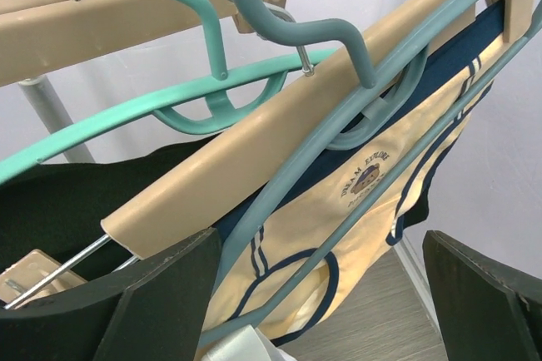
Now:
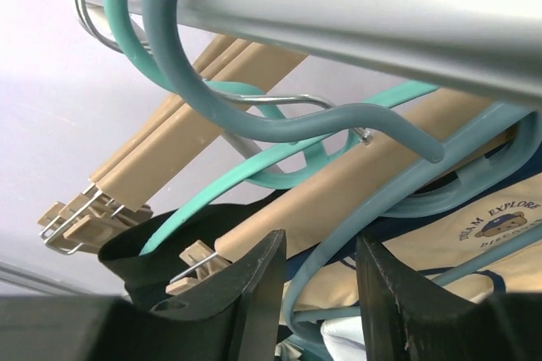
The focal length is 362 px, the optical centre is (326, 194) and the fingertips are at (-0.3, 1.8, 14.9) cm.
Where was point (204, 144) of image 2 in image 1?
[49, 67]
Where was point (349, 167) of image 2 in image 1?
[291, 101]
